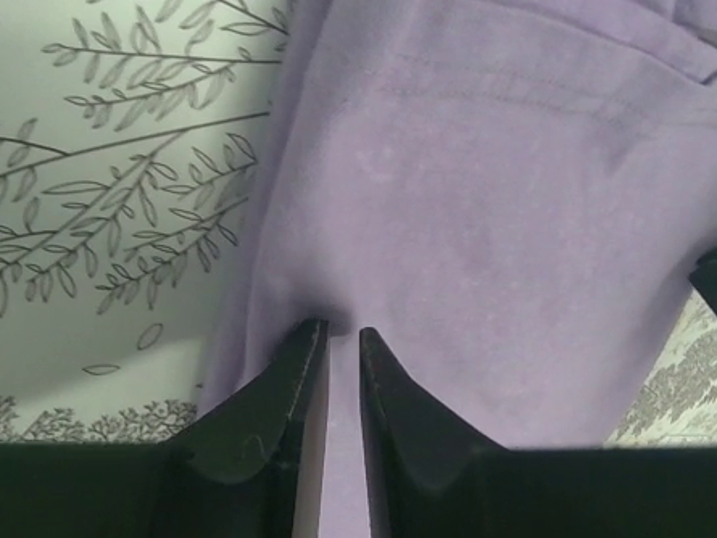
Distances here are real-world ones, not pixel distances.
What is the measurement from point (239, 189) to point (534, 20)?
7.1 cm

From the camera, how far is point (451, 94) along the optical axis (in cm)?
13.7

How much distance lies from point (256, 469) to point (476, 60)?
0.099 metres

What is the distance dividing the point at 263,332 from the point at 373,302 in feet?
0.104

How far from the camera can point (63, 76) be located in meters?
0.100

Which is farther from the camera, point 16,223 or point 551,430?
point 551,430

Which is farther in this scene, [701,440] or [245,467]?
[701,440]

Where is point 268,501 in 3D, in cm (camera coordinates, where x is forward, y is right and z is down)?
(6.1, -0.9, 2.3)

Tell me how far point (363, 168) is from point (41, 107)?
0.209ft

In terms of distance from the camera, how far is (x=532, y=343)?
8.89 inches

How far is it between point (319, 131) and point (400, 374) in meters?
0.049

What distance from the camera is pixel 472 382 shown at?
0.713 feet

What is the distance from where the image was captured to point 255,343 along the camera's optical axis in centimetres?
14.8

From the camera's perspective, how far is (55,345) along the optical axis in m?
0.126

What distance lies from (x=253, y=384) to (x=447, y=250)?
3.25 inches

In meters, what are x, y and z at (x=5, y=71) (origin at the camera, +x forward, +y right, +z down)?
(0.095, -0.055, -0.031)

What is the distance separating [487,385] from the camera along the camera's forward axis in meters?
0.225

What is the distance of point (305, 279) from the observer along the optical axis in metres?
0.144

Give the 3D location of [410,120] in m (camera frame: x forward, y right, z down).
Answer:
(0.136, 0.011, -0.032)

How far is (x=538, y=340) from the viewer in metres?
0.227

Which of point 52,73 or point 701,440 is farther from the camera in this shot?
point 701,440

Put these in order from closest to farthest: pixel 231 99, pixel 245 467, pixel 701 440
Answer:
1. pixel 245 467
2. pixel 231 99
3. pixel 701 440

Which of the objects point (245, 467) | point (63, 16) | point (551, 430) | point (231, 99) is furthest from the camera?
point (551, 430)
